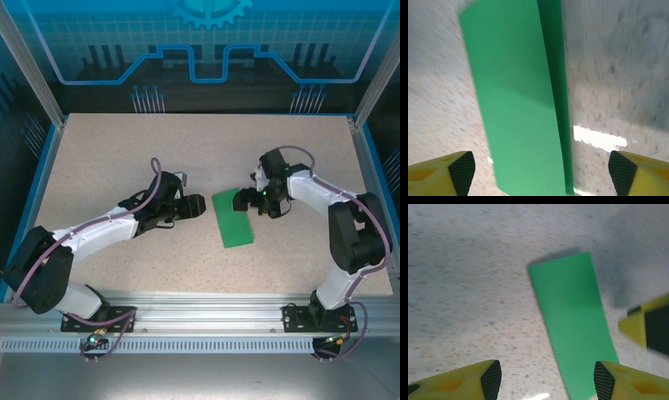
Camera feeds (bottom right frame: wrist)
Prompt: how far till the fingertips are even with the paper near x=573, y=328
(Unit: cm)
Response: Roughly 12.7 cm.

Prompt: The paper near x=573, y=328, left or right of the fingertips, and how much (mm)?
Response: 35 mm right to line up with the paper near x=573, y=328.

